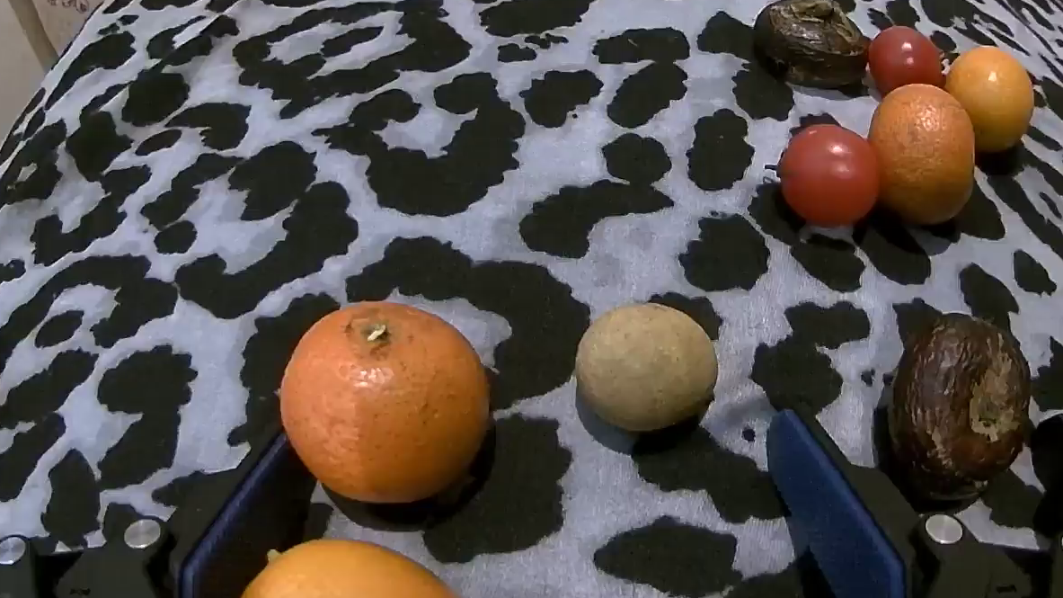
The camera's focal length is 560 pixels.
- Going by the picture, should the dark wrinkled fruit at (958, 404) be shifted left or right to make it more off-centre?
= right
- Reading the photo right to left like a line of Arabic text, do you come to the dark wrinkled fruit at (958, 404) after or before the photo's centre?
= before
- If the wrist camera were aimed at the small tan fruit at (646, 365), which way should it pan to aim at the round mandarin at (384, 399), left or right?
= left
